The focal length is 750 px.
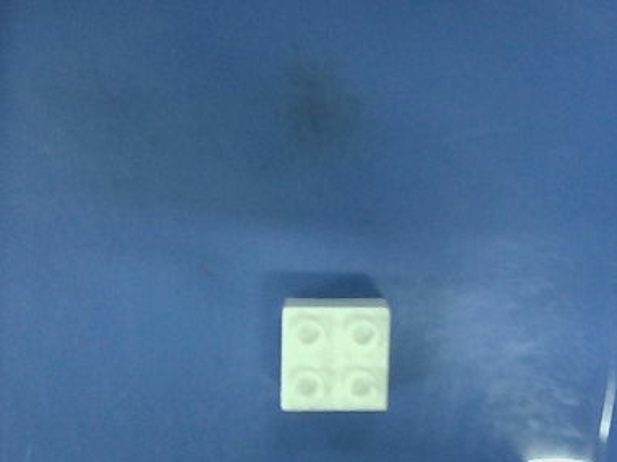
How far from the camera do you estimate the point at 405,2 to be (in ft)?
0.811

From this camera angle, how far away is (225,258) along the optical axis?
25.7 centimetres

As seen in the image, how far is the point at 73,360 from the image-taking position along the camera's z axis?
0.261 m

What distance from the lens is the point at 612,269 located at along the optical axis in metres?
0.252

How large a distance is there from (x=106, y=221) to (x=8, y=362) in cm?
5.8

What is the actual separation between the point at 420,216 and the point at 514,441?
0.088 meters

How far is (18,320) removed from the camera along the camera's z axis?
260 mm

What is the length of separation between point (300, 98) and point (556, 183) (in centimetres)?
9.2

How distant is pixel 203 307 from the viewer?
25.8 centimetres

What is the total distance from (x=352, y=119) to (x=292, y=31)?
0.034 m

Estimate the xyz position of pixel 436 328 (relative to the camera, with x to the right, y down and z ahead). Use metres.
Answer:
(0.045, 0.034, 0.257)

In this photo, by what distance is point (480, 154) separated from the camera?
0.251 meters

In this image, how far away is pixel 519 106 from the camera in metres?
0.249

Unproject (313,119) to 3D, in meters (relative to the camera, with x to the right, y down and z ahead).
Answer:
(0.002, -0.037, 0.251)

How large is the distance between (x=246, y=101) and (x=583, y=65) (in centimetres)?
11.4

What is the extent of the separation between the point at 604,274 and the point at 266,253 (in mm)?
118

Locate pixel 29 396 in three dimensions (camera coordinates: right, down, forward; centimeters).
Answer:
(-9.4, 5.6, 26.2)

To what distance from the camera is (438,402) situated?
260 millimetres
